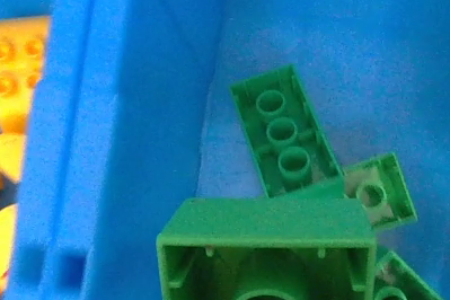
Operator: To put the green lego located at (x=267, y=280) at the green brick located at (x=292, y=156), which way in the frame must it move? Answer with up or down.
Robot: up
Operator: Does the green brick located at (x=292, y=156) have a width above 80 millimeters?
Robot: no
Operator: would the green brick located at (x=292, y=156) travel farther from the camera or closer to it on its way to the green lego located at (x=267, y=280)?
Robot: closer
